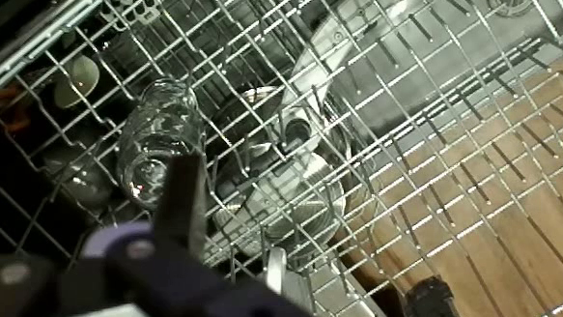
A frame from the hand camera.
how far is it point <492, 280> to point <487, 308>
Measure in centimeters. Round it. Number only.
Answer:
7
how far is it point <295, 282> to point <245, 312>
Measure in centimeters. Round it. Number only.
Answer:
72
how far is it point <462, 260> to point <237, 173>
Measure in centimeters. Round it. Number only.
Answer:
94
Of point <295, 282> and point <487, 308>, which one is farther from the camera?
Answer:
point <487, 308>
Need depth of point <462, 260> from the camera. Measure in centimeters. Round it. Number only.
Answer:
156
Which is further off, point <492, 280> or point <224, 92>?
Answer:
point <492, 280>
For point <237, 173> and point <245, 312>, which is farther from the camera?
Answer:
point <237, 173>
